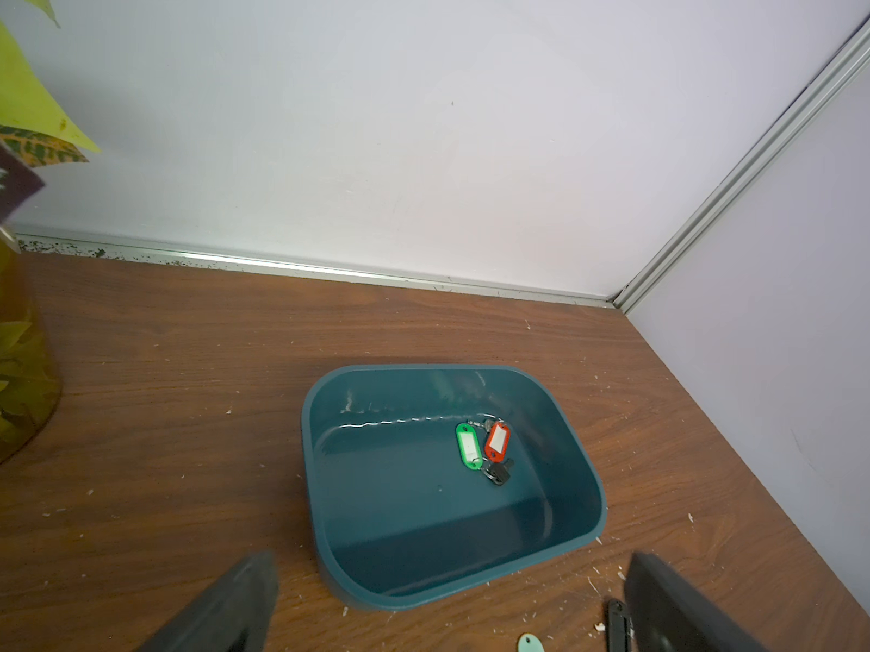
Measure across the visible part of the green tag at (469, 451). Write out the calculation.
Real span: about 4.8 cm
Edge pixels: (462, 423), (475, 470)
Apparent span = sqrt((475 - 462)^2 + (470 - 423)^2) = 49 px
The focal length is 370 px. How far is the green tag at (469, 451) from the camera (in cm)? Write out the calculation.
Depth = focal length * real span / apparent span = 370 * 4.8 / 49 = 36.2 cm
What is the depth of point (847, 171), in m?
0.511
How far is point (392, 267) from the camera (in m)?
0.530
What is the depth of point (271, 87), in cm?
32.5
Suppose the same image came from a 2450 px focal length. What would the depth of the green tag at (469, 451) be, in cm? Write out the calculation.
Depth = focal length * real span / apparent span = 2450 * 4.8 / 49 = 240.0 cm
